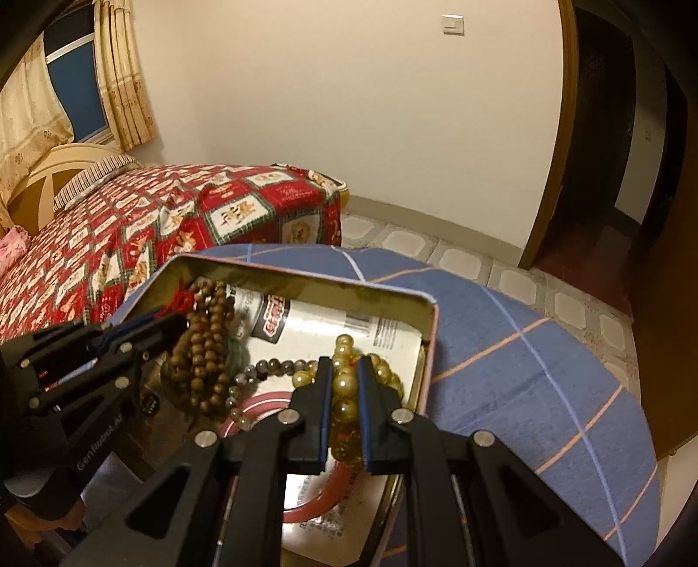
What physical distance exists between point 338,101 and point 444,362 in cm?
133.6

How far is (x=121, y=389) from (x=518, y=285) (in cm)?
130.5

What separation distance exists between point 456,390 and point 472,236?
4.008 ft

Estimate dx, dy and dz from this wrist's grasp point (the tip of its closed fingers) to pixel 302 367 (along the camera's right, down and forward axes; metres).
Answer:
(-0.025, 0.007, 0.032)

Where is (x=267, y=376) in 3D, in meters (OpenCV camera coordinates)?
(-0.048, 0.051, 0.163)

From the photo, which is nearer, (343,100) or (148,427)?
(148,427)

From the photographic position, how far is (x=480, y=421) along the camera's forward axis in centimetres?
13.1

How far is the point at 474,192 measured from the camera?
1.021 metres

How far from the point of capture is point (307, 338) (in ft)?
0.586

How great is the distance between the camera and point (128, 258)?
0.280 meters

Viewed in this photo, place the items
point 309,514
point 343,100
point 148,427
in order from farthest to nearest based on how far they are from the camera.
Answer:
point 343,100 → point 148,427 → point 309,514

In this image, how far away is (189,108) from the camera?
152.0cm

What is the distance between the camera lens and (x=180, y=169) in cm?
69.3

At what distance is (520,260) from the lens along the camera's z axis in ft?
3.540

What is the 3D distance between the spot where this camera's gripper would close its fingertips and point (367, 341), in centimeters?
4.7

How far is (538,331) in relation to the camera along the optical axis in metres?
0.160

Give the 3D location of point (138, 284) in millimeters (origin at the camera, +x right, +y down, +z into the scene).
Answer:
(-244, -16, 255)

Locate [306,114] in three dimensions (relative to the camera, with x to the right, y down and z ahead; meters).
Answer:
(-0.185, -0.983, 1.186)

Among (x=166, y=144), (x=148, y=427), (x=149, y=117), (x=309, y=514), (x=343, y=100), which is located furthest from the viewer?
(x=166, y=144)

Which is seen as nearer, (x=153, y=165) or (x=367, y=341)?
(x=367, y=341)

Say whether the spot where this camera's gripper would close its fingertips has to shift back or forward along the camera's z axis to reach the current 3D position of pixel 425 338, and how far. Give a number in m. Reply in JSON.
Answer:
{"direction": "forward", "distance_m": 0.033}

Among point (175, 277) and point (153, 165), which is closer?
point (175, 277)

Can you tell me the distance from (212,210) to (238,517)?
402 millimetres

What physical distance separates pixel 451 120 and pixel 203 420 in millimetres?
1204

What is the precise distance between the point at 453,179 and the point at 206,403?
1228 mm

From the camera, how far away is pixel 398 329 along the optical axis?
17.0 centimetres

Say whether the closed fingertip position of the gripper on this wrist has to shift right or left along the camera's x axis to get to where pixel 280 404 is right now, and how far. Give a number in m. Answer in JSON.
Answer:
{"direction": "left", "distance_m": 0.036}
